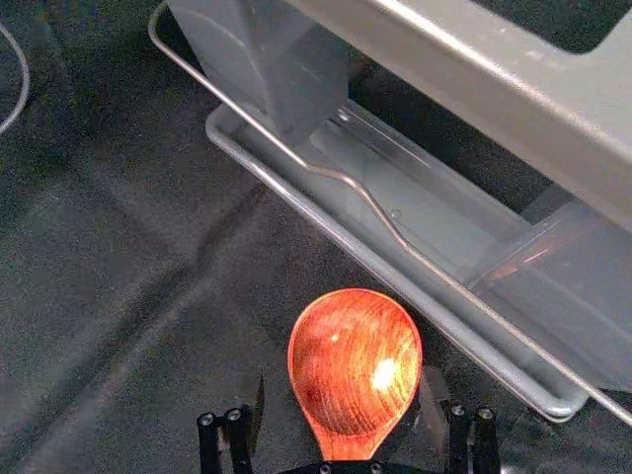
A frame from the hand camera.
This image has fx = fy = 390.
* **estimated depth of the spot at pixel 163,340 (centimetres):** 20.8
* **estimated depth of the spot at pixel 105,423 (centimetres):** 19.9
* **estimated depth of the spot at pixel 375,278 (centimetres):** 20.4
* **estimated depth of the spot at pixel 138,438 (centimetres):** 19.5
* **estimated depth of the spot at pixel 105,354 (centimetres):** 20.9
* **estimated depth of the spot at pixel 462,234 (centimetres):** 20.7
